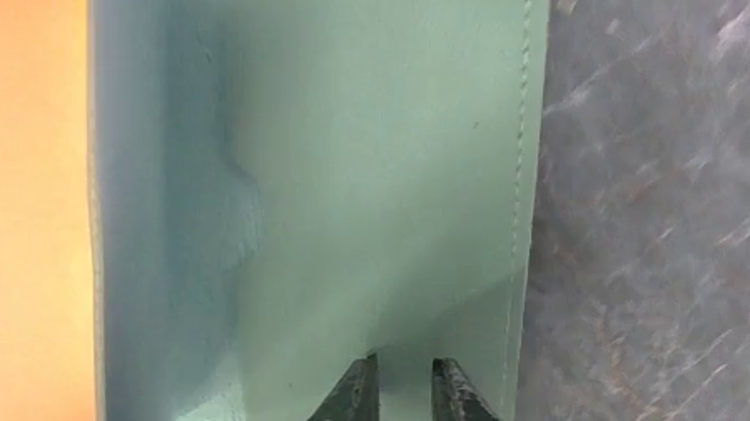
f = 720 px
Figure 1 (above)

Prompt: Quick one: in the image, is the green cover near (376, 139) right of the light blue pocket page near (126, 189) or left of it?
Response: right

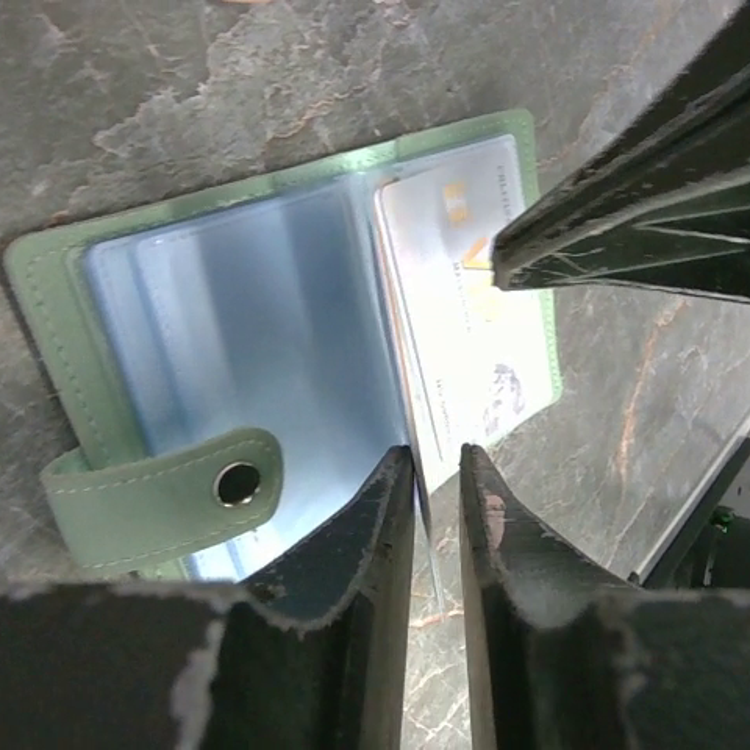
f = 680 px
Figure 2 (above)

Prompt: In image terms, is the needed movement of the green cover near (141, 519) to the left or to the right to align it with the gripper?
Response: right

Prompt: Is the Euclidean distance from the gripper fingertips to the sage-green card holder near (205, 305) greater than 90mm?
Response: nope

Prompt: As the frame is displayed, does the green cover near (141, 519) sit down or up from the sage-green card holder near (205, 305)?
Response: down

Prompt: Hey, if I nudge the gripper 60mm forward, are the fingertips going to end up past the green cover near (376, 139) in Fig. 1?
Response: yep

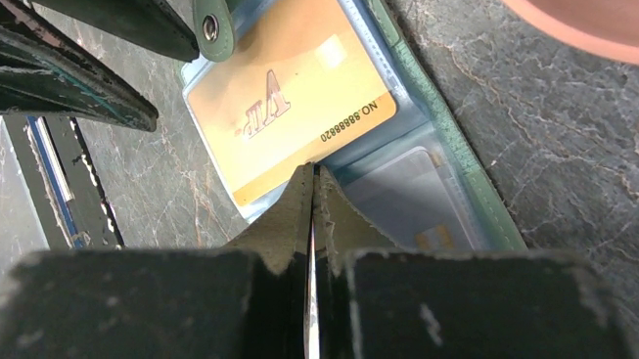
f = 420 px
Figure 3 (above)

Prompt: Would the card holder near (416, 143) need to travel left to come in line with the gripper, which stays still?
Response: yep

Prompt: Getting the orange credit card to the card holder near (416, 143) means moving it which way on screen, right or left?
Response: right

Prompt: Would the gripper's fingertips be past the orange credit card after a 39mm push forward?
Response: yep

